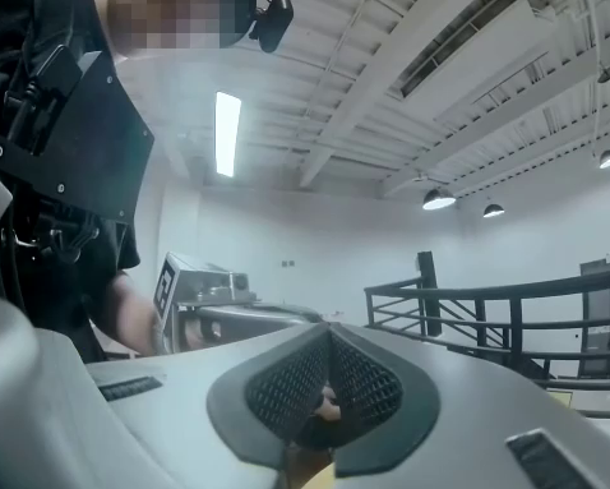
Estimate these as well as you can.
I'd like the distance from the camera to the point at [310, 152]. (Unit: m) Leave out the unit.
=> 4.01
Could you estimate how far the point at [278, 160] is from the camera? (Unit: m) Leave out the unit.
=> 4.35
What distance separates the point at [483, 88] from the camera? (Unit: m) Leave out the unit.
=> 1.53
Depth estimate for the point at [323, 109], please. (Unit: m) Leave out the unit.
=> 2.84
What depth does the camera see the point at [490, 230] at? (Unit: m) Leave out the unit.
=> 5.11
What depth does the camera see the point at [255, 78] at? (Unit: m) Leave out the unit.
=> 2.20
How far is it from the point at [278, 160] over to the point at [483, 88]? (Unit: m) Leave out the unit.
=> 4.19
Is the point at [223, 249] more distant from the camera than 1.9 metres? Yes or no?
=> Yes
